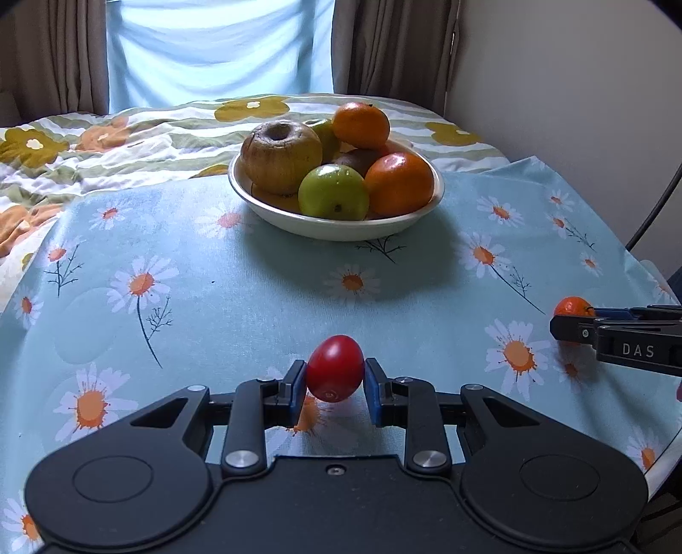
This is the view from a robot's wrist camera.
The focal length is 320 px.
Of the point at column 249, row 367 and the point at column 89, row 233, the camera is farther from the point at column 89, row 233.
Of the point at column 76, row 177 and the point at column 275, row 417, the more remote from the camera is the point at column 76, row 177.
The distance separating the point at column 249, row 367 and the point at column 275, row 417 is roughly 8.2 centimeters.
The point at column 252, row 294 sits 21.4 centimeters from the camera.
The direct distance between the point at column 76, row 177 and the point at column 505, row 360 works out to 109.6 centimeters.
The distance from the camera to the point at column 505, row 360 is 19.4 centimeters.
